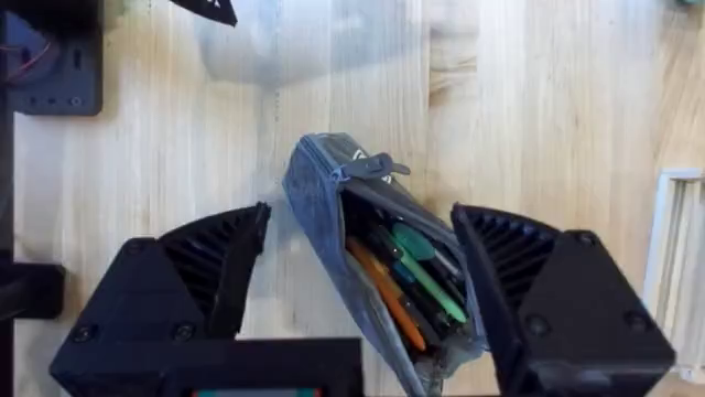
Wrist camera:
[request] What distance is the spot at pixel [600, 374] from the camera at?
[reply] Roughly 9.8cm from the viewpoint.
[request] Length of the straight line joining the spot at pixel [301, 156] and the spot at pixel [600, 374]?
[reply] Straight line: 24.8cm.
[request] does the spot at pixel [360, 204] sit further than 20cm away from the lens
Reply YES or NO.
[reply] YES
